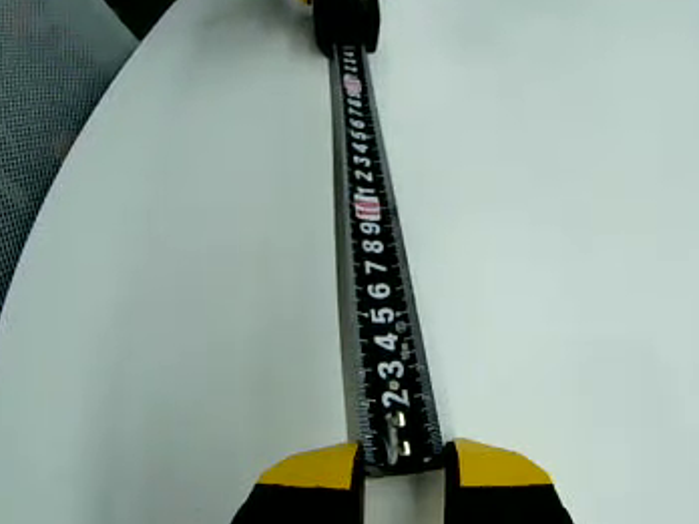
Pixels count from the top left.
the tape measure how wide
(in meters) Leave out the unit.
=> 0.027
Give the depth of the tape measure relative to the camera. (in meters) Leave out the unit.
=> 0.142
